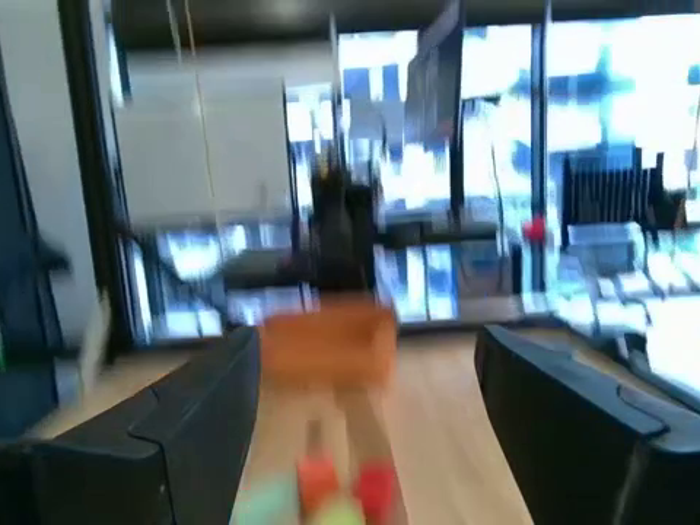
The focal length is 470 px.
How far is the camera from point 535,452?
0.271 ft

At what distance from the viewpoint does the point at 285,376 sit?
2.083 feet

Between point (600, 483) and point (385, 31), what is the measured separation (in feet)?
11.384

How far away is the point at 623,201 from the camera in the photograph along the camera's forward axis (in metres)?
2.452

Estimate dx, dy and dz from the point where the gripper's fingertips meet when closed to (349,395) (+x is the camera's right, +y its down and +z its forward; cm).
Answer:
(-0.7, 15.2, 49.6)

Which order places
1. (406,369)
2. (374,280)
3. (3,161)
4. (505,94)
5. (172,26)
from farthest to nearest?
(505,94) > (172,26) > (3,161) > (374,280) > (406,369)

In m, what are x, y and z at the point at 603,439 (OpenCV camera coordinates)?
(0.034, 0.024, 0.065)

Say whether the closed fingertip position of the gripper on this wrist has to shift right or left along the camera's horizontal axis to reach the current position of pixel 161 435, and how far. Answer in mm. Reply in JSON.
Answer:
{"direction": "left", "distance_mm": 30}

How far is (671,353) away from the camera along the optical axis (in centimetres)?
278.7

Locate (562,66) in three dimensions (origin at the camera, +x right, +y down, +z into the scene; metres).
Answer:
(1.521, -1.409, 3.452)

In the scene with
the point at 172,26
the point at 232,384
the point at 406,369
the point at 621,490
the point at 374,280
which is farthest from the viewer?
the point at 172,26

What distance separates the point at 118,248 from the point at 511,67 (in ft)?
11.215

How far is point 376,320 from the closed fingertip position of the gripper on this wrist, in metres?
0.618

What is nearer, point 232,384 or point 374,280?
point 232,384

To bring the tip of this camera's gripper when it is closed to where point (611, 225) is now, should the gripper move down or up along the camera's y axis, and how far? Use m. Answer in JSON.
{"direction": "up", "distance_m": 0.209}

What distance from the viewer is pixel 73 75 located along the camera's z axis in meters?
0.669

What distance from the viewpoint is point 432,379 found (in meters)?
0.639

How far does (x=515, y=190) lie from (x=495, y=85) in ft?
2.546

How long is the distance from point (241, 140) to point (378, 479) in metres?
3.064

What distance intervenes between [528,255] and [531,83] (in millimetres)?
1245

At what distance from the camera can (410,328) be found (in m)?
0.801

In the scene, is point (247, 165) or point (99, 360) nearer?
point (99, 360)

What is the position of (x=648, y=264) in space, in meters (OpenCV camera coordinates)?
(2.257, 0.017, 3.663)

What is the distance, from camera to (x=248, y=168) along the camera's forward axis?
3.217m

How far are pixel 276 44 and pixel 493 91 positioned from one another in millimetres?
1585

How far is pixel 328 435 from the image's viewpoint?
510 mm

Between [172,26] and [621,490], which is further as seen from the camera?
[172,26]
